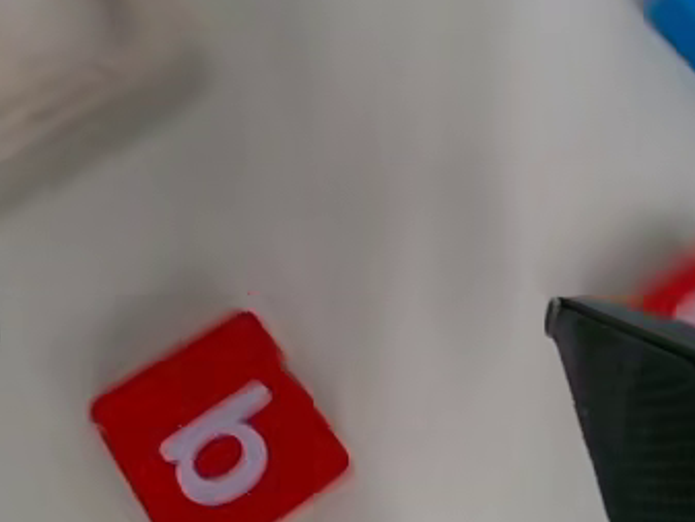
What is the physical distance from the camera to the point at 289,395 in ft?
0.46

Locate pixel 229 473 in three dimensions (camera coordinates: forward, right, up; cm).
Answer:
(13.3, -2.0, -3.5)

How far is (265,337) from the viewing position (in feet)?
0.47

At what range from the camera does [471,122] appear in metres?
0.18

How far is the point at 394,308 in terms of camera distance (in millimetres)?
166

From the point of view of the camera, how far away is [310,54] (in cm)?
17.9

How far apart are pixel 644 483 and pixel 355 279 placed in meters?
0.09

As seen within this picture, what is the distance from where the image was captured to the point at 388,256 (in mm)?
169

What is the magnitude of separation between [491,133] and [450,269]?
0.109ft

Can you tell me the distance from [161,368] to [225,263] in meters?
0.03

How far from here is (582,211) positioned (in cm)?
18.1

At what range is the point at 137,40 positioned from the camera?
171 millimetres

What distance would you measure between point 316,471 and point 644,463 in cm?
6.3

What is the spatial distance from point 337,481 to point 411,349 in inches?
1.18

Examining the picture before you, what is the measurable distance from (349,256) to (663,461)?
0.09m

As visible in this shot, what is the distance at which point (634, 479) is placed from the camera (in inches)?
3.52

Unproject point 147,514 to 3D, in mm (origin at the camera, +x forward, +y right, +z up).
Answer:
(130, -33, -42)

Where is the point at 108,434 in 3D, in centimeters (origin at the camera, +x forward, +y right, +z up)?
(13.2, -4.0, -2.9)
